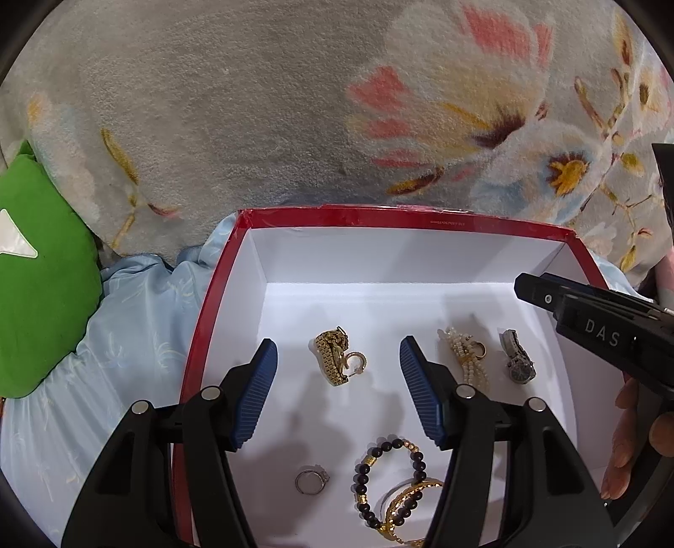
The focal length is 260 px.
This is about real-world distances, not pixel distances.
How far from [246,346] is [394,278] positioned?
147 mm

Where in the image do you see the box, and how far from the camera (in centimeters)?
(202, 321), 12.8 centimeters

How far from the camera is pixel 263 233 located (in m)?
0.199

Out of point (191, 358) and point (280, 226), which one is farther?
point (280, 226)

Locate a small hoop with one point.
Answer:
(357,363)

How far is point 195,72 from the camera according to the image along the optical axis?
4.95 inches

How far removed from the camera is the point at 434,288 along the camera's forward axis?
0.808 ft

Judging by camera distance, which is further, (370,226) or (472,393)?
(370,226)

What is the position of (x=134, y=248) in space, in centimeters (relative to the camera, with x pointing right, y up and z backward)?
(-26.0, 3.3, -25.8)

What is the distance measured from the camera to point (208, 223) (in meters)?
0.246

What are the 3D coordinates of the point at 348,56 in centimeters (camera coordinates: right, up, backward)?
(0.8, 14.9, -13.2)

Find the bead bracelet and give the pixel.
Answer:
(390,476)

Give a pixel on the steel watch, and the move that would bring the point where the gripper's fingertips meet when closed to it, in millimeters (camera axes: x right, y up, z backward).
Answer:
(517, 365), offset (163, -48, -51)

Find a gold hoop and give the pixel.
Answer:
[478,349]

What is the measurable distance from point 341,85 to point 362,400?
0.235 meters

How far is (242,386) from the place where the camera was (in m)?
0.080

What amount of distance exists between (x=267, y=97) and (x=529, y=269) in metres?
0.306

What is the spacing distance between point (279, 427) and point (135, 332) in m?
0.172

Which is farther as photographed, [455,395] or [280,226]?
[280,226]

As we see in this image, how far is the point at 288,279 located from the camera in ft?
0.802

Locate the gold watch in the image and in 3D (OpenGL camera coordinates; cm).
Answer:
(331, 356), at (-0.4, -6.4, -19.3)

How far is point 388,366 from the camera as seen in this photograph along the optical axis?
198 millimetres

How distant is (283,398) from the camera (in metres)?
0.180
